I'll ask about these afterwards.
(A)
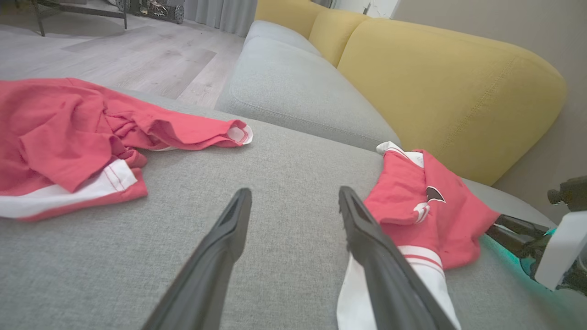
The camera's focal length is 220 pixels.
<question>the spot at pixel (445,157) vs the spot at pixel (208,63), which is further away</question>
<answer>spot at pixel (208,63)</answer>
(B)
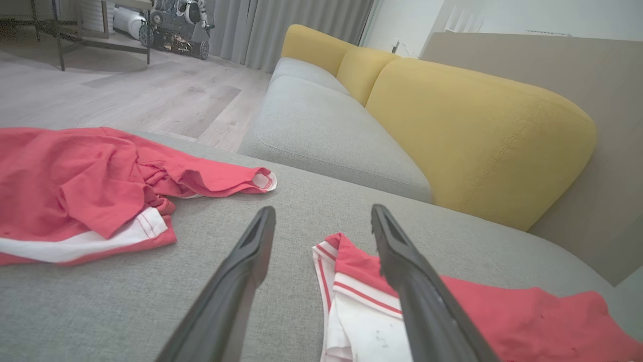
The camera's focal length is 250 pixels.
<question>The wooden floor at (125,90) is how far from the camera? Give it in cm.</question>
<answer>138.6</answer>
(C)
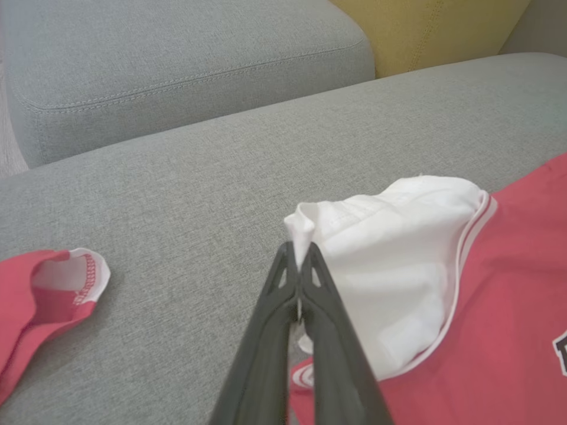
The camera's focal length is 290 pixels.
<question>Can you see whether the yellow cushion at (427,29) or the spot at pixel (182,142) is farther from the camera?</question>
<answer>yellow cushion at (427,29)</answer>
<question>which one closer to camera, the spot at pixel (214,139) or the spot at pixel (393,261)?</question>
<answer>spot at pixel (393,261)</answer>
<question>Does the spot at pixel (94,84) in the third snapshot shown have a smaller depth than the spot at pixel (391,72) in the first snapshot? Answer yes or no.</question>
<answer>yes</answer>
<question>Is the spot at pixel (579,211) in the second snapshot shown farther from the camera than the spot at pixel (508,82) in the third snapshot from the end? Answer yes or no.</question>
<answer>yes</answer>
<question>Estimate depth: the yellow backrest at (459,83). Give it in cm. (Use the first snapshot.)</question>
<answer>59.6</answer>
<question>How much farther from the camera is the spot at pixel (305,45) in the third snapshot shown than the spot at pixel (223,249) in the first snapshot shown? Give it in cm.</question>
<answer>37.1</answer>
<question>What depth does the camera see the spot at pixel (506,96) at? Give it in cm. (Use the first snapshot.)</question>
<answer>52.9</answer>
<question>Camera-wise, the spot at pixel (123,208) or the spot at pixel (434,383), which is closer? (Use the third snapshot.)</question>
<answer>spot at pixel (434,383)</answer>
